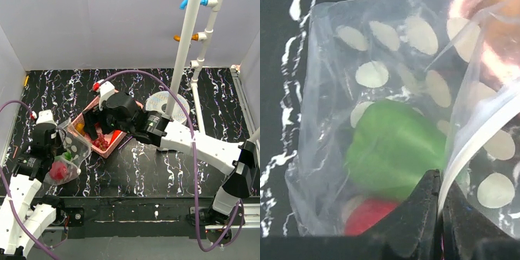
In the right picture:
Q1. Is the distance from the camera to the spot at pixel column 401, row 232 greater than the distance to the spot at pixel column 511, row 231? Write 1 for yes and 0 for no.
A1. 0

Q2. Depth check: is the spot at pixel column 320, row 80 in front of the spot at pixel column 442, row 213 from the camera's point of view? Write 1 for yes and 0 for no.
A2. 0

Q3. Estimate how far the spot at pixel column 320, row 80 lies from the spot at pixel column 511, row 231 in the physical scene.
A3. 222mm.

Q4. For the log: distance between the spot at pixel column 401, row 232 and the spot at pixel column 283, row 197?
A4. 254mm.

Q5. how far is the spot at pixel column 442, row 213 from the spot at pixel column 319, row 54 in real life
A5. 249mm.

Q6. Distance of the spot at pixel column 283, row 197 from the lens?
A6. 315mm.

